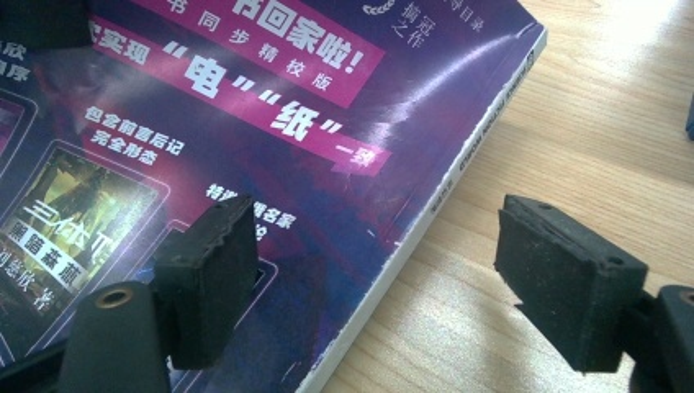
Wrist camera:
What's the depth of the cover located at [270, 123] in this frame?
~0.102 meters
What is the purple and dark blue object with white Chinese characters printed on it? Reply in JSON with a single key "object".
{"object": "magazine or paperback book"}
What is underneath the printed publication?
A light wood-grain surface
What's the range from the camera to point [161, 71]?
~0.100 meters
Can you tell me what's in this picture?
A robot's black gripper fingers are held over a glossy printed publication with Chinese text, which rests on a light wood-grain surface.
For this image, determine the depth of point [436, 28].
~0.105 meters
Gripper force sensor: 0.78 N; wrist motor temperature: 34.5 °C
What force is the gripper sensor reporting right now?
The gripper force sensor reads 0.78 N.
